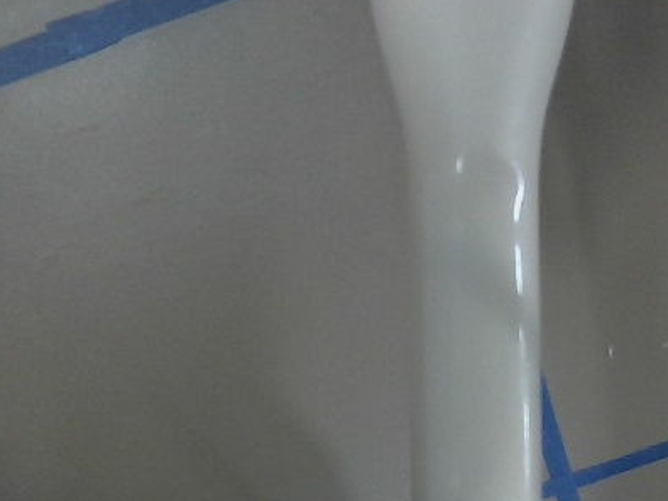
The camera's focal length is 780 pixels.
Input: Give me the range from the camera to pixel (x=176, y=285). Report lengths in centimetres.
Output: 27.8 centimetres.
Input: Is distance camera to pixel (x=183, y=491) smaller than 70 centimetres? Yes or no?
Output: Yes.
Input: Which one is more in the foreground, pixel (x=153, y=100) or pixel (x=558, y=9)?
Output: Pixel (x=558, y=9).
Input: Of pixel (x=511, y=71) and pixel (x=557, y=161), which has the smaller depth?
Output: Pixel (x=511, y=71).
Input: Quick one: depth of pixel (x=420, y=335)? Report lengths in centimetres.
Output: 14.1 centimetres.
Input: Give me the direct distance from pixel (x=183, y=491) to pixel (x=420, y=335). Report lengths in centimetres.
Output: 21.6 centimetres.
